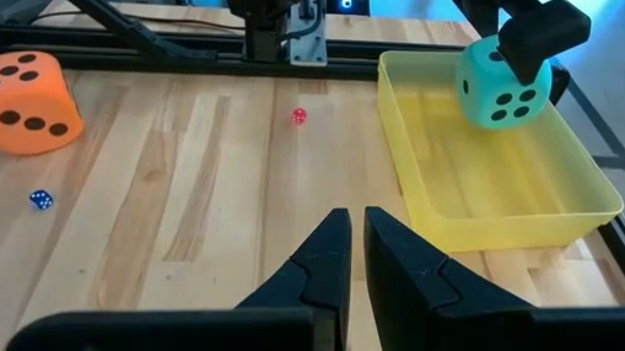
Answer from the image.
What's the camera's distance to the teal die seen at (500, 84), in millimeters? 395 millimeters
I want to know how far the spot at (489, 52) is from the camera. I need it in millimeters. 409 millimeters
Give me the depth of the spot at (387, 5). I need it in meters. 2.469 meters
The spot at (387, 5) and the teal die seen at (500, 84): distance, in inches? 91.0 inches
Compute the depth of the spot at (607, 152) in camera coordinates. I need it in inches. 67.3 inches
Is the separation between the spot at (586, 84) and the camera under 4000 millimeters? Yes
